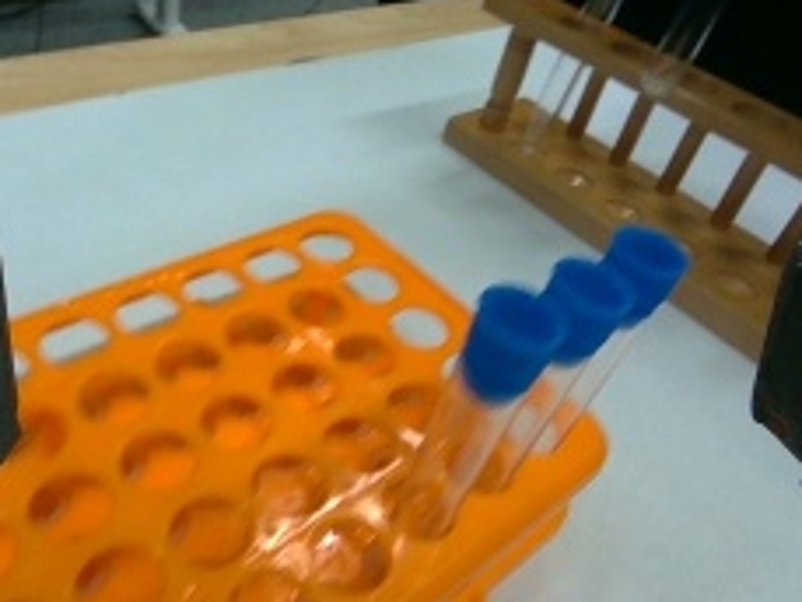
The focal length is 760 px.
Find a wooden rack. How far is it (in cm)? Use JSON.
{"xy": [583, 180], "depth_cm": 39.0}
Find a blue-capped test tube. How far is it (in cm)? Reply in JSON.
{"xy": [520, 323], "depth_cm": 13.8}
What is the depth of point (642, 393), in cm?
29.4
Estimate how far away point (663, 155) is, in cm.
44.7
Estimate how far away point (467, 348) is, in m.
0.14
